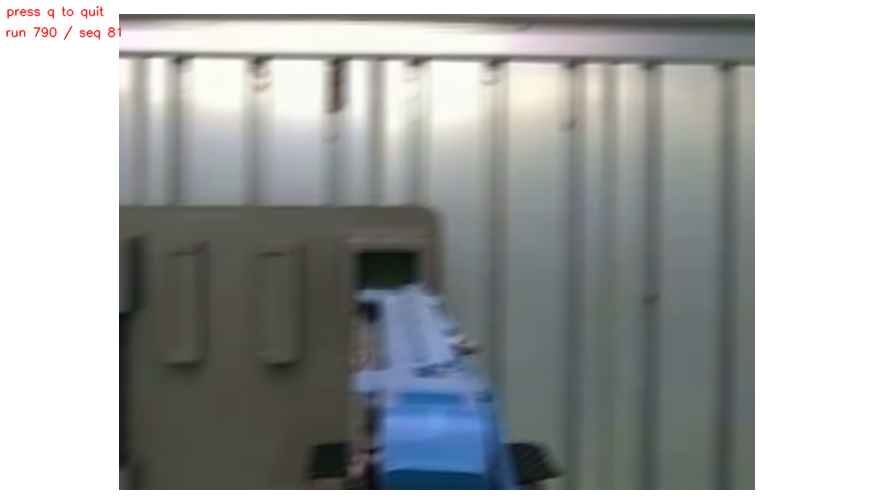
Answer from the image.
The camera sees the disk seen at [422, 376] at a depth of 0.16 m.
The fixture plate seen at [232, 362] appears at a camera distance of 0.41 m.
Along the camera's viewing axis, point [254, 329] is 0.41 m out.
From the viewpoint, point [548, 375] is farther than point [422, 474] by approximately 0.31 m.
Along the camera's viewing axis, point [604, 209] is 0.43 m out.
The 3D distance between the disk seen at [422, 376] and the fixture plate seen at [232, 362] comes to 0.27 m.
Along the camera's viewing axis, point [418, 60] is 0.41 m out.
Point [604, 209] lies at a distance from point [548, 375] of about 0.09 m.
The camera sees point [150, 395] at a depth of 0.41 m.
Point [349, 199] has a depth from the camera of 0.41 m.
